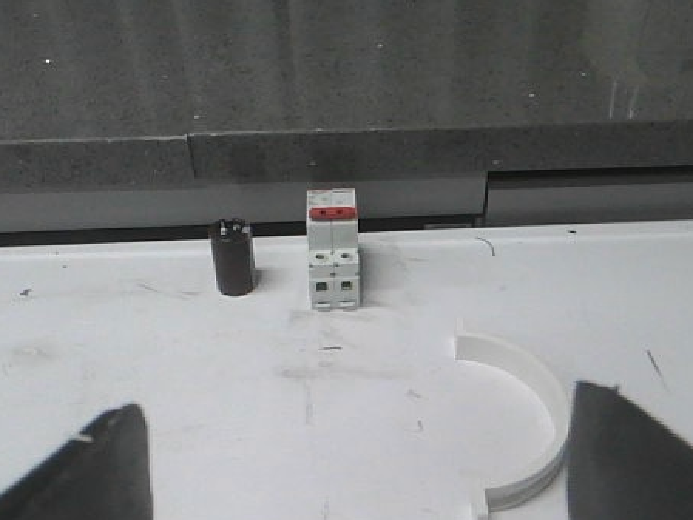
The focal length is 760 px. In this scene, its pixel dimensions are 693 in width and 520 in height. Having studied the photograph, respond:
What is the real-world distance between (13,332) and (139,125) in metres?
0.173

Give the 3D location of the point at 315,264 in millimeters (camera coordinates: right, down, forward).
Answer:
(-21, 3, 518)

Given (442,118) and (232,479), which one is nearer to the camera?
(232,479)

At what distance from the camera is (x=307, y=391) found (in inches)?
19.03

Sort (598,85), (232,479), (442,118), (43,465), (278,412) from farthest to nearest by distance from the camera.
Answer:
(598,85)
(442,118)
(278,412)
(232,479)
(43,465)

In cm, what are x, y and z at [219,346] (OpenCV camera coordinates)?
(-8.6, 5.9, 51.7)

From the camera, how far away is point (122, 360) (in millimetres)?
509

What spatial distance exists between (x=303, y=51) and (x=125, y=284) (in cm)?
26.5

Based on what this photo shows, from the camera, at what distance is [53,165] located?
1.859ft

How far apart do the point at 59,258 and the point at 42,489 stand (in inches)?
21.64

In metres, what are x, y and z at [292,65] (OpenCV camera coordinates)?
(-0.047, -0.168, 0.656)

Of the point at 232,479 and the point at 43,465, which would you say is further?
the point at 232,479

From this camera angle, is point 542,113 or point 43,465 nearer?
point 43,465

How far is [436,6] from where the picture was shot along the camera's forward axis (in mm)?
769

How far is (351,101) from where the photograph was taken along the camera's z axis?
596 mm

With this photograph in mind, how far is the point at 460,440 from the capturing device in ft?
1.472

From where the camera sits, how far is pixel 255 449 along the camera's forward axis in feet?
1.467

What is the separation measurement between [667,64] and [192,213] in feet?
1.363

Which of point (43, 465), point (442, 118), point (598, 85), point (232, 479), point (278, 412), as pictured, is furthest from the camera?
point (598, 85)

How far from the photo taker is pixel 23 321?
0.542m

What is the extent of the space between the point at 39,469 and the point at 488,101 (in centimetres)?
54.0

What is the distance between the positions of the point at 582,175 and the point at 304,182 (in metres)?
0.222

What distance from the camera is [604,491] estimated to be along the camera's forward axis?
0.103 m
